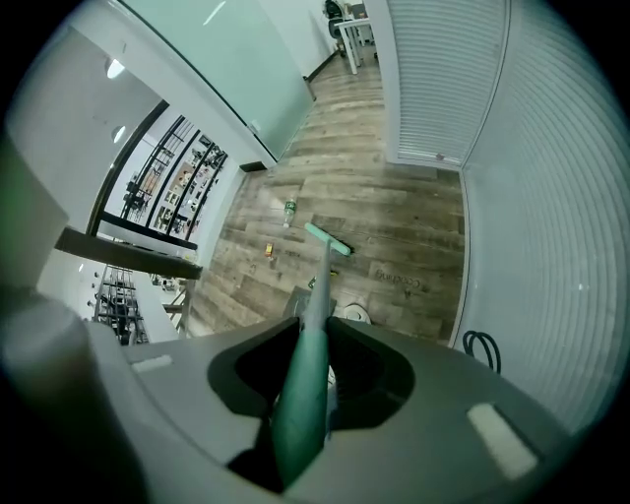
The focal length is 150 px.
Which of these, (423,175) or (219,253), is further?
(219,253)

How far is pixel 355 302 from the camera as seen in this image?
0.663 m

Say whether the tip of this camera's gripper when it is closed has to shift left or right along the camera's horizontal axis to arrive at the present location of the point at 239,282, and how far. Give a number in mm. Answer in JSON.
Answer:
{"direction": "left", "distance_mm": 520}

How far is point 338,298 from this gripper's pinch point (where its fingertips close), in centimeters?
63.3

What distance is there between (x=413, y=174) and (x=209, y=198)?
1716 millimetres

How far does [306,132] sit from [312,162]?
450mm

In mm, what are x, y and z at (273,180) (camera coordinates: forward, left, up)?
(1103, 339, 531)

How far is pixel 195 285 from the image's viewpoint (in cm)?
115.7

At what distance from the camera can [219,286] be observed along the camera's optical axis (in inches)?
40.35

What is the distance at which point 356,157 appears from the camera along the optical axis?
87.8cm

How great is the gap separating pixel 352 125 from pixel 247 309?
61.67 inches

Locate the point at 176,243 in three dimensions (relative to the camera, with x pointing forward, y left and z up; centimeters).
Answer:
(95.0, 113.0, 3.0)

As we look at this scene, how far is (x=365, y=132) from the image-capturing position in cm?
91.5

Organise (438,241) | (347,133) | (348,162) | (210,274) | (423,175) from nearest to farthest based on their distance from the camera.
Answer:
(438,241), (423,175), (348,162), (347,133), (210,274)

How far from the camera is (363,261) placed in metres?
0.701

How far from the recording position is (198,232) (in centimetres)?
117.9

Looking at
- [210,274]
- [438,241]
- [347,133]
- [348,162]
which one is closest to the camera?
[438,241]

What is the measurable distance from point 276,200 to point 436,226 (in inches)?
39.26

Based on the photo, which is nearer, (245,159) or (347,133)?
(347,133)

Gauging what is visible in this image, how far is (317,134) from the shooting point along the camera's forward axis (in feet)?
3.567

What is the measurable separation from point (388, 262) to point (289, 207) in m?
0.633

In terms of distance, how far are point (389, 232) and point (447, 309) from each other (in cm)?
45.1

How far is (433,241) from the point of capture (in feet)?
1.968

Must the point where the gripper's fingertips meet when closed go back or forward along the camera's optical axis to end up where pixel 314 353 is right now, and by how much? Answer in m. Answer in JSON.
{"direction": "back", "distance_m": 0.029}

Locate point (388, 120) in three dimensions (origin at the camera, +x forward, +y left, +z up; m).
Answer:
(0.542, -0.346, 0.607)

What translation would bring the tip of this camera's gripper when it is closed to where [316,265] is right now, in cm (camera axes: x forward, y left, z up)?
(67.8, -1.0, -4.2)

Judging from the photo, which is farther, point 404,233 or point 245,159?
point 245,159
